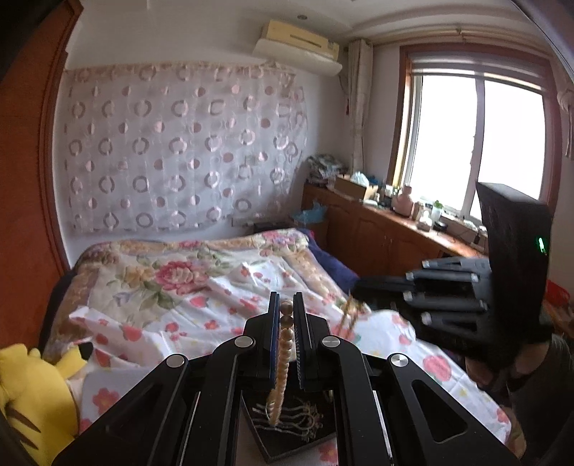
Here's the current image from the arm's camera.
the point at x=260, y=253 z-depth: 1.21 m
the point at x=276, y=81 z-depth: 1.59 m
the point at x=129, y=250 z-depth: 0.96 m
the point at x=396, y=296 z-depth: 0.14 m
the point at x=410, y=194 z-depth: 1.44 m
the point at x=389, y=80 z-depth: 1.49 m
line length the point at x=389, y=80 to the point at x=410, y=194: 1.17 m
distance the point at x=276, y=81 to the point at x=129, y=250: 1.79 m
